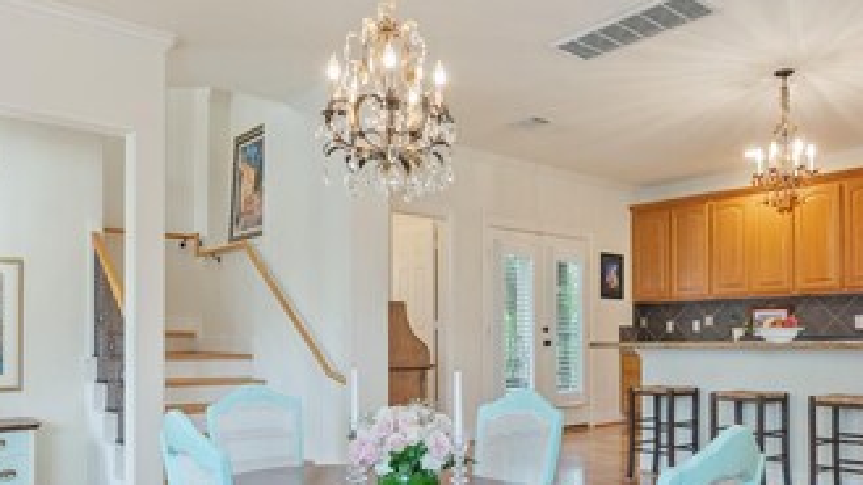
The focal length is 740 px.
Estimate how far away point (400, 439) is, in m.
2.027
